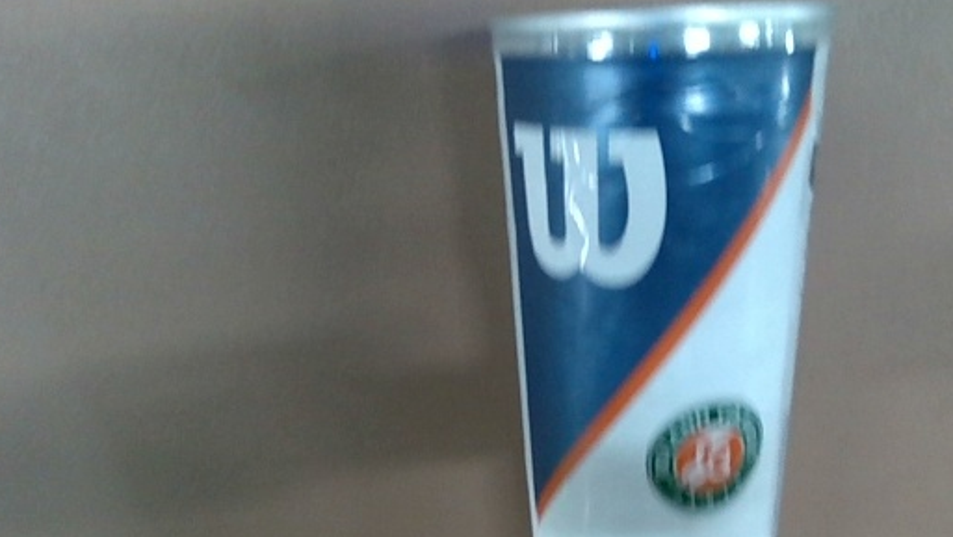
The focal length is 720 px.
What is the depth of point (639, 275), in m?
0.147
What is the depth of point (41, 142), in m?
0.202
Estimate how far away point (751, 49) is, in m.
0.130
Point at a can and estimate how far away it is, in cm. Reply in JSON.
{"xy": [658, 129], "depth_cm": 13.4}
